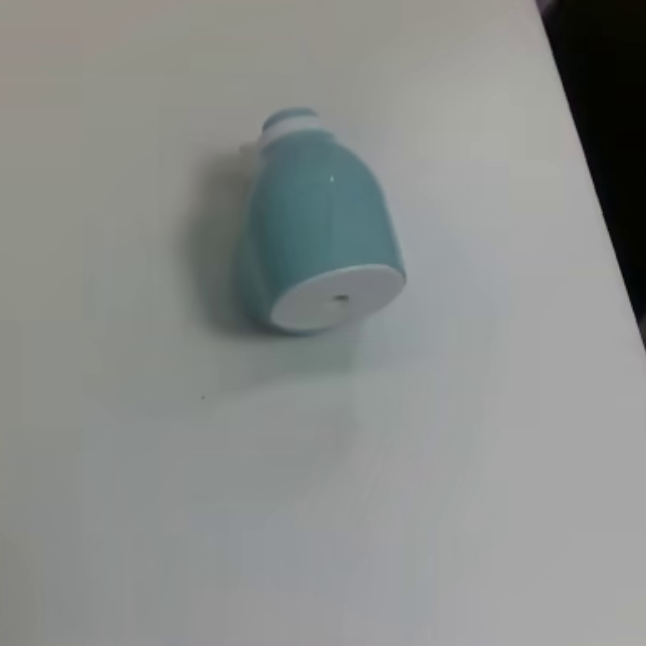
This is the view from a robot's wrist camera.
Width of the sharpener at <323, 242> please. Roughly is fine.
0.07 m.
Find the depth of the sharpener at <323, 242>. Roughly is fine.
0.40 m.
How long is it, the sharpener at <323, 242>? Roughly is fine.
0.09 m.
